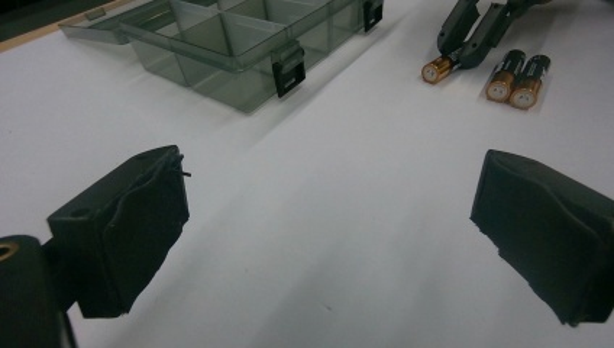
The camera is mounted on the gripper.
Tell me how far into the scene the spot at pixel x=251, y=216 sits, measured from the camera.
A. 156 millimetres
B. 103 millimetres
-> A.
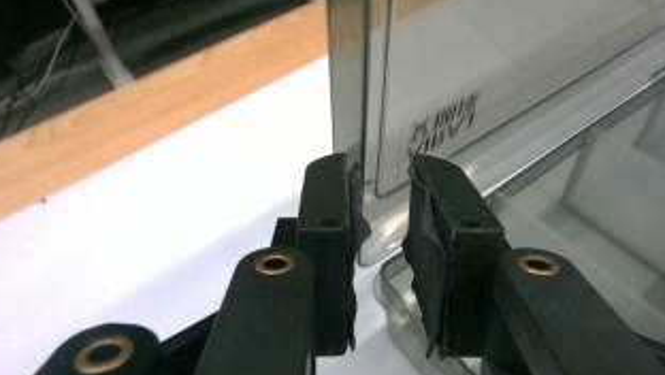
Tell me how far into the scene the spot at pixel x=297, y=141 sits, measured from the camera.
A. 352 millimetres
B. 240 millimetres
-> B.
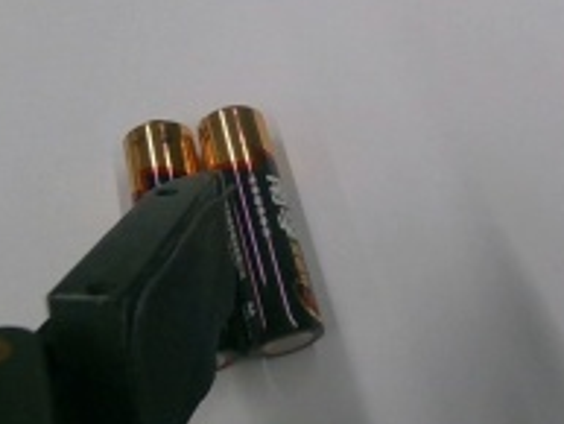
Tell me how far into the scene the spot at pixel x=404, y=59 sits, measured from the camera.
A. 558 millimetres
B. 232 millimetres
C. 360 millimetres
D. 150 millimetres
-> D.
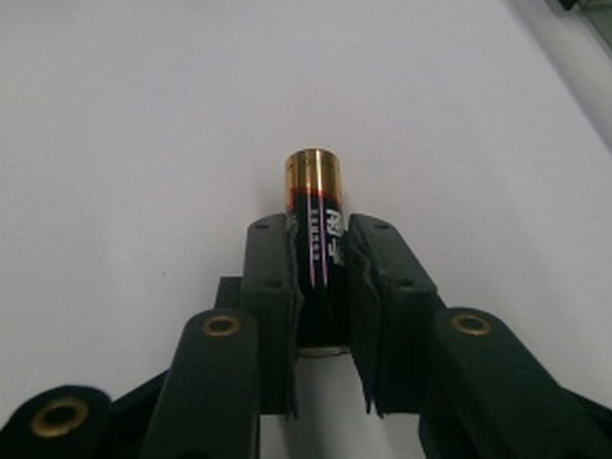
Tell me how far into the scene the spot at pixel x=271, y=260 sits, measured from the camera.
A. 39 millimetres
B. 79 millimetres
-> B.
